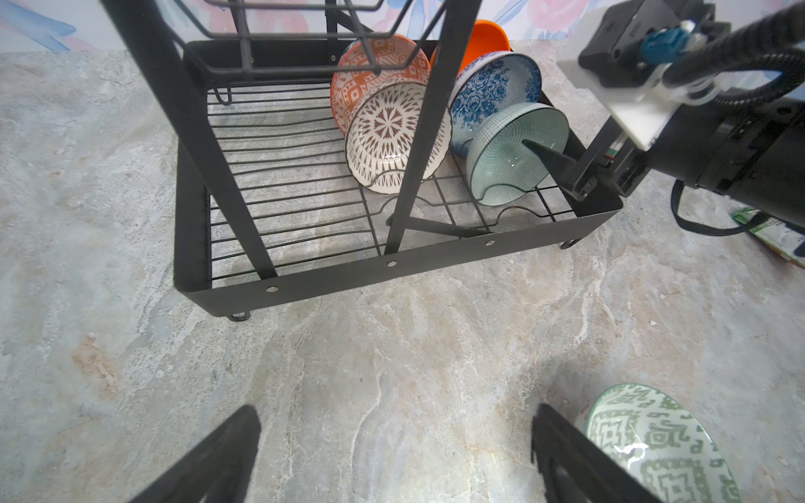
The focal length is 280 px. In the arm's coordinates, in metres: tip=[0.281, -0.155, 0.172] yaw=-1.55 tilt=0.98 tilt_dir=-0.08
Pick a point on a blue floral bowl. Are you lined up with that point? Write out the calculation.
Blue floral bowl: pixel (499, 81)
Going straight down, the gripper lands at: (366, 424)
Offset right in the image ≈ 0.145 m
Offset up in the image ≈ 0.347 m
Image right, in the arm's axes = (cos(yaw), sin(yaw)) = (cos(-1.55), sin(-1.55)) = (0.021, -1.000)
Image up, in the arm's axes = (-sin(yaw), cos(yaw)) = (1.000, 0.021)
Move = offset right × image right + offset up × image up = 0.145 × (0.021, -1.000) + 0.347 × (1.000, 0.021) = (0.350, -0.138) m
New position = tip + move = (0.281, -0.155) + (0.350, -0.138) = (0.631, -0.293) m
Distance to move = √(0.350² + (-0.138)²) = 0.376 m
Lined up (within 0.02 m)? 0.376 ≥ 0.02, so no
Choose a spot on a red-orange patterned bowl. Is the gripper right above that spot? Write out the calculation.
Red-orange patterned bowl: pixel (353, 84)
Going straight down, the gripper lands at: (366, 424)
Offset right in the image ≈ -0.030 m
Offset up in the image ≈ 0.278 m
Image right, in the arm's axes = (cos(yaw), sin(yaw)) = (cos(-1.55), sin(-1.55)) = (0.021, -1.000)
Image up, in the arm's axes = (-sin(yaw), cos(yaw)) = (1.000, 0.021)
Move = offset right × image right + offset up × image up = -0.030 × (0.021, -1.000) + 0.278 × (1.000, 0.021) = (0.277, 0.036) m
New position = tip + move = (0.281, -0.155) + (0.277, 0.036) = (0.558, -0.119) m
Distance to move = √(0.277² + 0.036²) = 0.279 m
Lined up (within 0.02 m)? 0.279 ≥ 0.02, so no
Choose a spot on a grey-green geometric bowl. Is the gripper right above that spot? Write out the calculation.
Grey-green geometric bowl: pixel (504, 168)
Going straight down, the gripper lands at: (366, 424)
Offset right in the image ≈ 0.156 m
Offset up in the image ≈ 0.255 m
Image right, in the arm's axes = (cos(yaw), sin(yaw)) = (cos(-1.55), sin(-1.55)) = (0.021, -1.000)
Image up, in the arm's axes = (-sin(yaw), cos(yaw)) = (1.000, 0.021)
Move = offset right × image right + offset up × image up = 0.156 × (0.021, -1.000) + 0.255 × (1.000, 0.021) = (0.258, -0.151) m
New position = tip + move = (0.281, -0.155) + (0.258, -0.151) = (0.539, -0.306) m
Distance to move = √(0.258² + (-0.151)²) = 0.299 m
Lined up (within 0.02 m)? 0.299 ≥ 0.02, so no
